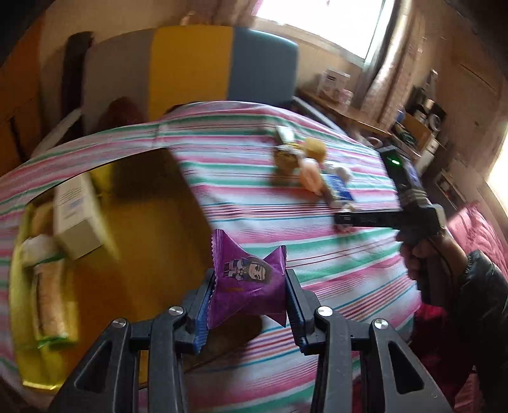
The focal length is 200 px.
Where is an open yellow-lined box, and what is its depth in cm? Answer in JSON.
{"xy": [143, 241], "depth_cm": 21.8}
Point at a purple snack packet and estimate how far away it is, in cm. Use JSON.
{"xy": [249, 281], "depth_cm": 10.4}
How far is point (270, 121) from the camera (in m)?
0.456
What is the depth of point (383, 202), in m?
0.407
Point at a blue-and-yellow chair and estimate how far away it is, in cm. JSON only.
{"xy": [222, 67], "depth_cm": 70.0}
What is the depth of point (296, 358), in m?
0.166
